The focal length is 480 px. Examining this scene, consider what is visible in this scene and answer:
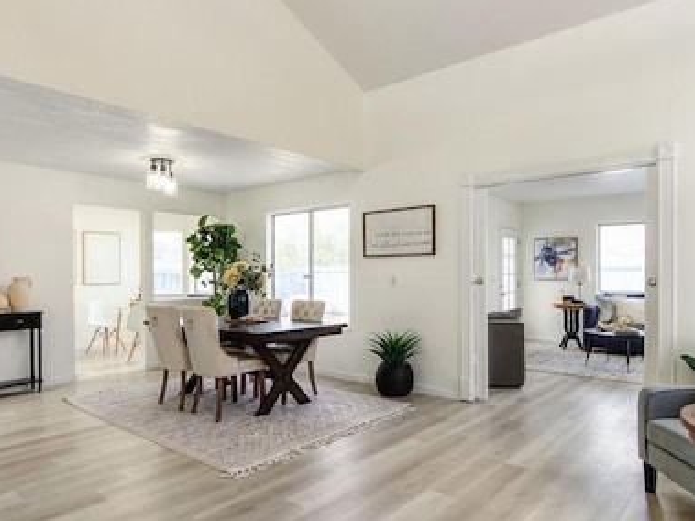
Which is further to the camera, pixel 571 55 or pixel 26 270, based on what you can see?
pixel 26 270

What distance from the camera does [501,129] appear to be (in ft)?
14.2

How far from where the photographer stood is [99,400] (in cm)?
472

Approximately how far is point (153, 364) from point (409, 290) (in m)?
3.67

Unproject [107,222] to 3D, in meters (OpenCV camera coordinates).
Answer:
(-4.00, -0.62, 8.21)

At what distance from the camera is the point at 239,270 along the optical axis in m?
4.73

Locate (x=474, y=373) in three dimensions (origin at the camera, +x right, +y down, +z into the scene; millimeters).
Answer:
(1229, 1092, 4575)

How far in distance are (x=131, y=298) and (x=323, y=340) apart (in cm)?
431

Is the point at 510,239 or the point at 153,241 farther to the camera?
the point at 510,239

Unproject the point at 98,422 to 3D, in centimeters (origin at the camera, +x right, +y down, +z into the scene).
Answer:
(-206, 135, 404)

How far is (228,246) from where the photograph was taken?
17.9ft

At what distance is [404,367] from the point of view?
15.6ft

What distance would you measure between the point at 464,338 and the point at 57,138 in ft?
13.5

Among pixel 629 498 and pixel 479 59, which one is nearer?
pixel 629 498

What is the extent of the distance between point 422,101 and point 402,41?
0.63 m

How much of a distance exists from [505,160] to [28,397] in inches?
207

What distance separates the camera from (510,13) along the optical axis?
390 centimetres

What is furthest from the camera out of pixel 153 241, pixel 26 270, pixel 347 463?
pixel 153 241

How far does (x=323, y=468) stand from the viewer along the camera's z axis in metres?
3.00

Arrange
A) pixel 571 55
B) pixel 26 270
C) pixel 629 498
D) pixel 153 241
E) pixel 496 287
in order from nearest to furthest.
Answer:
pixel 629 498 → pixel 571 55 → pixel 26 270 → pixel 153 241 → pixel 496 287

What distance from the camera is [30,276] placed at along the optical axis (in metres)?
5.43

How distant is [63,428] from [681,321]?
4777mm

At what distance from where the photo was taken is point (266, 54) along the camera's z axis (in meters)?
4.36
